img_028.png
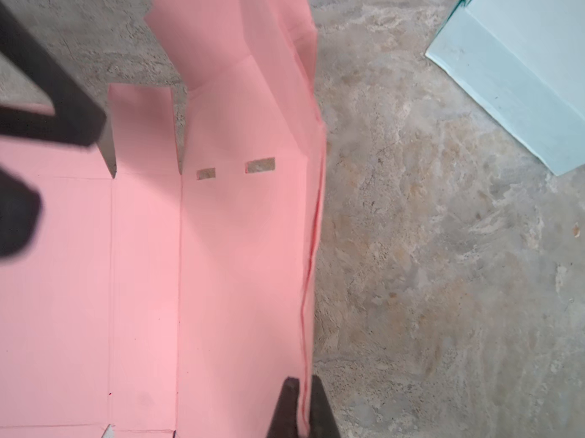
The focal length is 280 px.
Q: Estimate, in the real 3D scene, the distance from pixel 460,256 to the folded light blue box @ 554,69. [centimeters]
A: 14.4
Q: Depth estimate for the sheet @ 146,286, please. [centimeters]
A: 17.2
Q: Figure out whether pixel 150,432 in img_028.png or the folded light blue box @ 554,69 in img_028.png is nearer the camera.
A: pixel 150,432 in img_028.png
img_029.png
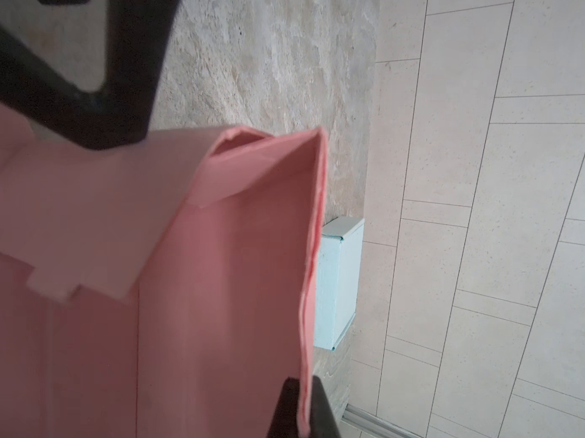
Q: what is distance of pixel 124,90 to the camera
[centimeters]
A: 6.2
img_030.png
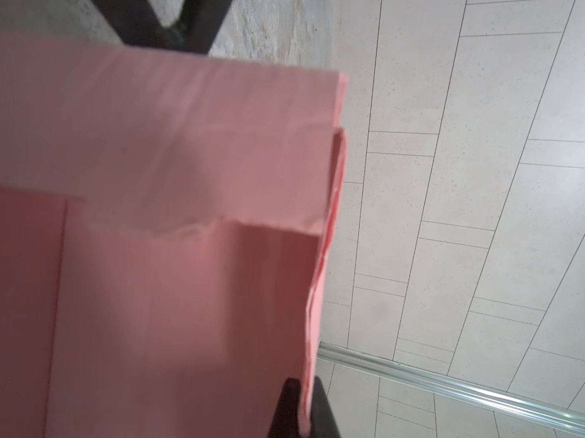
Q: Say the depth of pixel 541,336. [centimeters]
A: 59.7
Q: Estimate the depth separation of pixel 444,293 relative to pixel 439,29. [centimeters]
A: 17.4
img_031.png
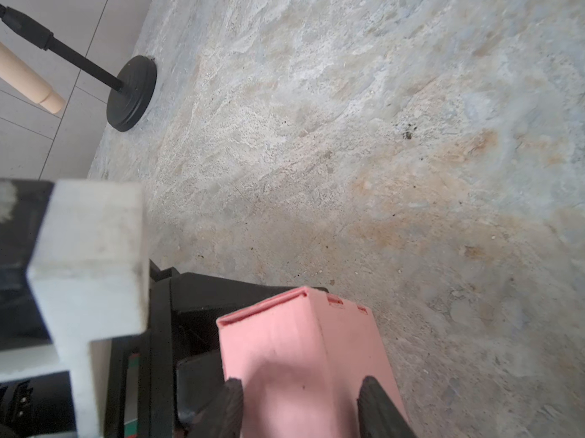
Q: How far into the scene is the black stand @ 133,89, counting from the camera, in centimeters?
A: 43.8
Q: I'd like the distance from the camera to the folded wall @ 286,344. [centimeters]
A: 9.3
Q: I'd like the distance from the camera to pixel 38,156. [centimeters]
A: 50.7
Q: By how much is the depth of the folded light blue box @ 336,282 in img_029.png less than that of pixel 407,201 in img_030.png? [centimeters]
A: 20.5
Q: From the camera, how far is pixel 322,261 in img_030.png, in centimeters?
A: 6.7
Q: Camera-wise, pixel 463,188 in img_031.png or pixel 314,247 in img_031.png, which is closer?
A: pixel 463,188 in img_031.png
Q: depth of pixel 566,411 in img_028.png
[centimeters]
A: 20.5
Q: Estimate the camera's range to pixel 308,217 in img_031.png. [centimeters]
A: 22.7
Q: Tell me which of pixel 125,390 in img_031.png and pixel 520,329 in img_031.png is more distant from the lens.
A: pixel 520,329 in img_031.png
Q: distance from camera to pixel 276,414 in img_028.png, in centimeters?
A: 7.4
